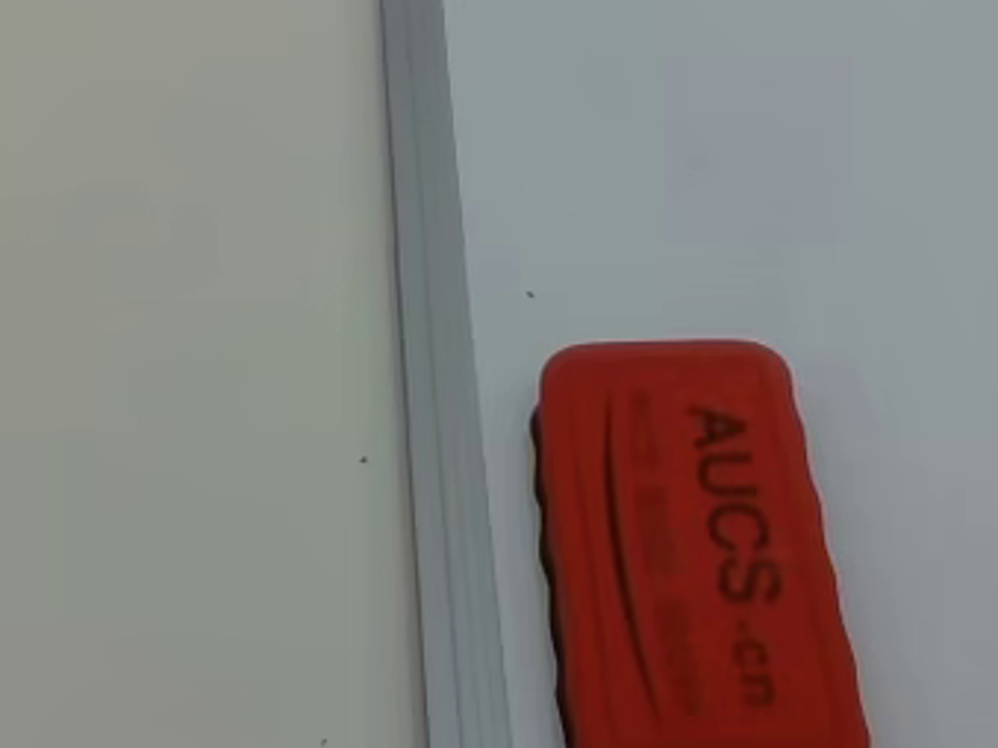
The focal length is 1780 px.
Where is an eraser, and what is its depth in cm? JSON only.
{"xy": [699, 578], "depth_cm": 35.8}
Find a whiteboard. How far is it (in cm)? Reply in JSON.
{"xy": [875, 122], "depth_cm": 47.5}
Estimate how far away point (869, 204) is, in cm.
45.7
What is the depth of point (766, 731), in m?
0.34
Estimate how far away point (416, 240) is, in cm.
44.7
